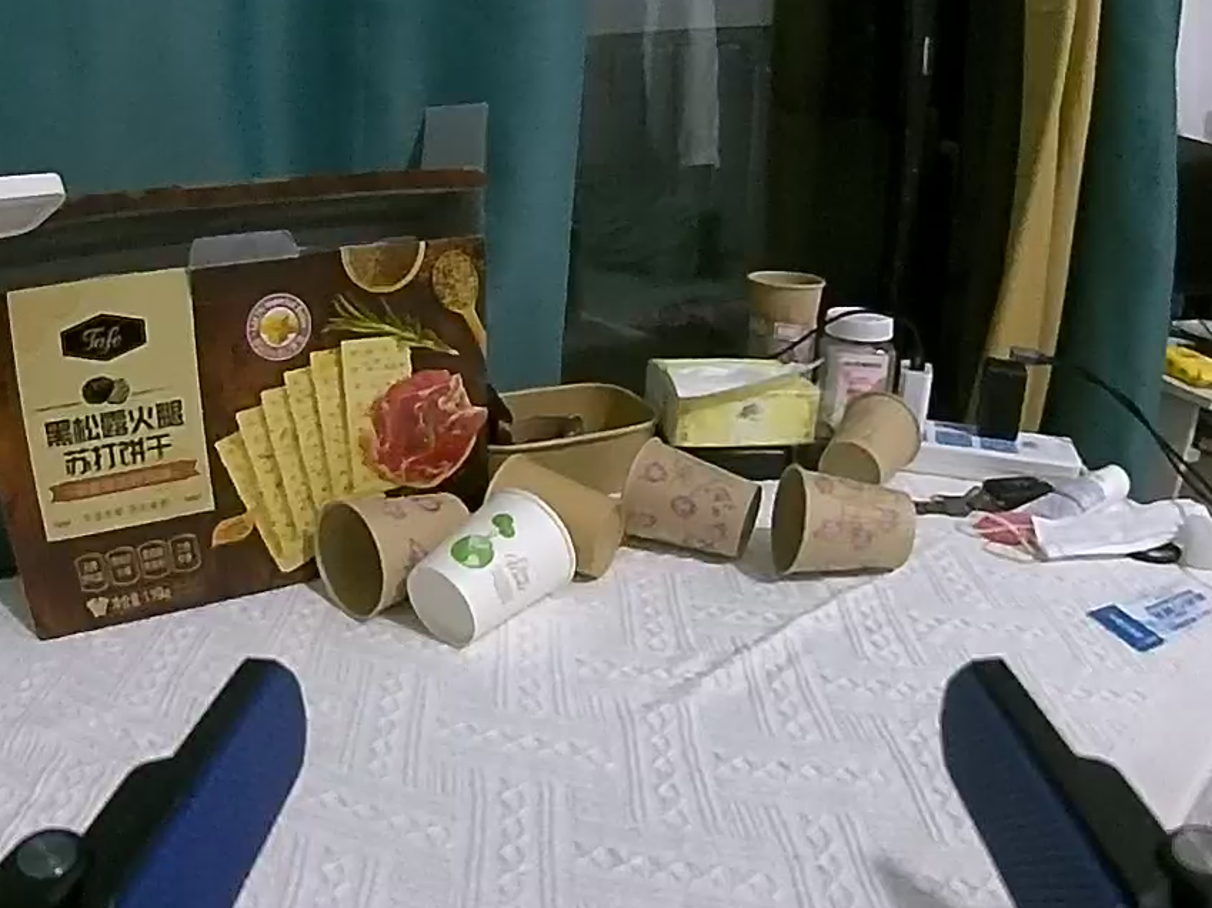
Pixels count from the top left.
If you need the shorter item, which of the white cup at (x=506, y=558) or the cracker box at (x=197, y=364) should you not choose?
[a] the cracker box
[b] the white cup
[a]
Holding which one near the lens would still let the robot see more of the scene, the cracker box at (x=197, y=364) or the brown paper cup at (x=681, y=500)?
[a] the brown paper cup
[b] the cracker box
[a]
